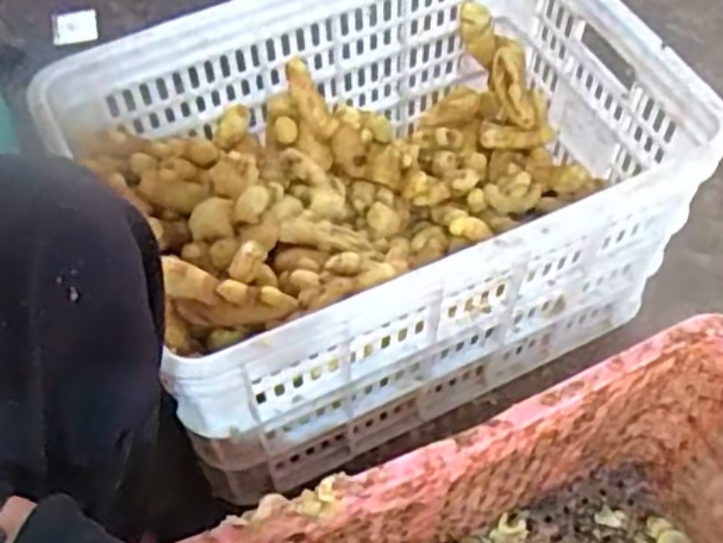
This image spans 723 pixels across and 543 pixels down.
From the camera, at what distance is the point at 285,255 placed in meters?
0.78

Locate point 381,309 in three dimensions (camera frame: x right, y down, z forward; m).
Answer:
(0.015, 0.030, 0.619)

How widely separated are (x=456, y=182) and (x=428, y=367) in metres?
0.22

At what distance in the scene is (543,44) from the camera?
35.50 inches

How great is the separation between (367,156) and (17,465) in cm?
53.8

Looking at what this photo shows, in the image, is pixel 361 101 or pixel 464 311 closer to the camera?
pixel 464 311

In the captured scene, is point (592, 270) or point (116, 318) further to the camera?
point (592, 270)

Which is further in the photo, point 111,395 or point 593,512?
point 593,512

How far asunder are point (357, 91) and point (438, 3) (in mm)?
126

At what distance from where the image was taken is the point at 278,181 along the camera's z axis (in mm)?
826

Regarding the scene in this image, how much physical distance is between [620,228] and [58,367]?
48.3 cm

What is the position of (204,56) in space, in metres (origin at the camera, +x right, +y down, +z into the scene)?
(-0.147, -0.202, 0.799)

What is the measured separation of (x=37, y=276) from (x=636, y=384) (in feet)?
1.36

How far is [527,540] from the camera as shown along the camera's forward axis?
75.5 cm

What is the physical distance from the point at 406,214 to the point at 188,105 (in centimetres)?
24.6

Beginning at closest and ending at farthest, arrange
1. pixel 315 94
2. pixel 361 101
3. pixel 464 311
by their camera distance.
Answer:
1. pixel 464 311
2. pixel 315 94
3. pixel 361 101

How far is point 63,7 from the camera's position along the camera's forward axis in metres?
1.22

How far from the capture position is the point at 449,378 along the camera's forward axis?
795mm

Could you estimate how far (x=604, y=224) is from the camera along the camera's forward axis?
27.06 inches

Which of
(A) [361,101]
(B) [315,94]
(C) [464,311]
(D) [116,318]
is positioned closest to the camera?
(D) [116,318]

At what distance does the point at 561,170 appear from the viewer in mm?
895

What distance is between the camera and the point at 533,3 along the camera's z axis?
0.88 meters

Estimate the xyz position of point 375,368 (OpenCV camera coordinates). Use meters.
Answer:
(0.012, 0.084, 0.698)
